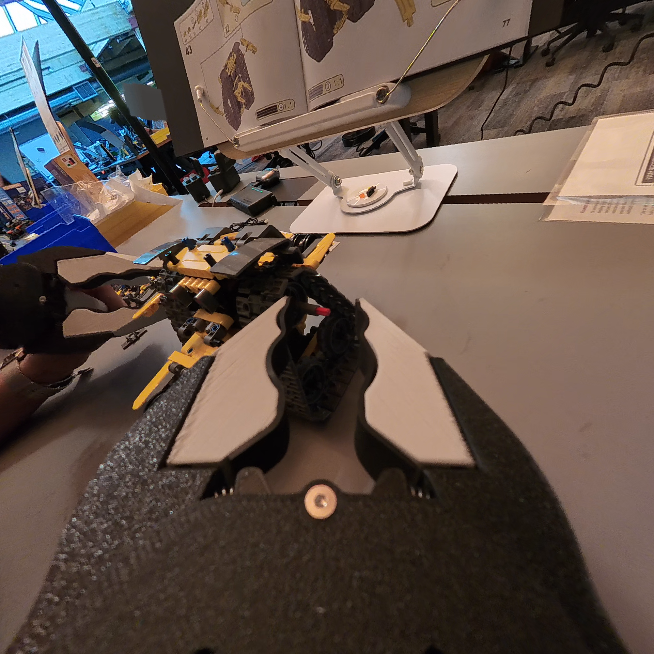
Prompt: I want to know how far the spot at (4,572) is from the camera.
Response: ~0.220 m

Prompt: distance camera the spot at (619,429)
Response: ~0.148 m

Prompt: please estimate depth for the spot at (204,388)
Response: ~0.081 m

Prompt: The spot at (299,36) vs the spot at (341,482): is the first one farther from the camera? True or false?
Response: true

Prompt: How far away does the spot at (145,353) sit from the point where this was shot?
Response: ~0.360 m

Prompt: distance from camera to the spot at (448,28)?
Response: ~0.192 m

